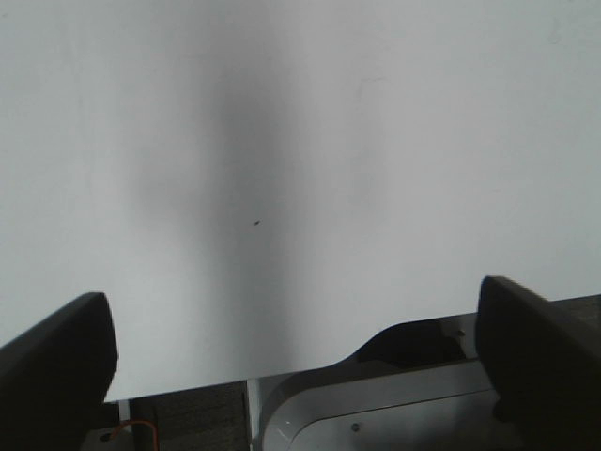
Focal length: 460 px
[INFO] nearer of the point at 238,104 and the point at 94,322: point at 94,322
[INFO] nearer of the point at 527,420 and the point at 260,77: point at 527,420
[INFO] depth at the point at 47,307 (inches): 11
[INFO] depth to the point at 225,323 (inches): 12
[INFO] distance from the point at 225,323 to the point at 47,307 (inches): 4
